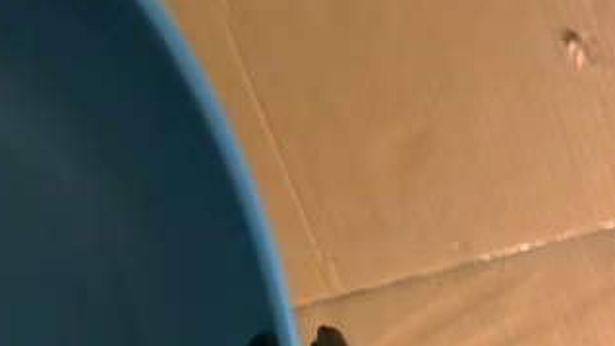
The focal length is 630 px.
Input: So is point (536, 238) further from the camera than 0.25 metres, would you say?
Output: yes
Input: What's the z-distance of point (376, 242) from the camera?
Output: 41.3 centimetres
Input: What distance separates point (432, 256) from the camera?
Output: 40.8 centimetres
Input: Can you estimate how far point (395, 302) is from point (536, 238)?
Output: 9.9 centimetres
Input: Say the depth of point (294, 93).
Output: 39.8 centimetres
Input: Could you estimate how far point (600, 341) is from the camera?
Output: 40.1 centimetres
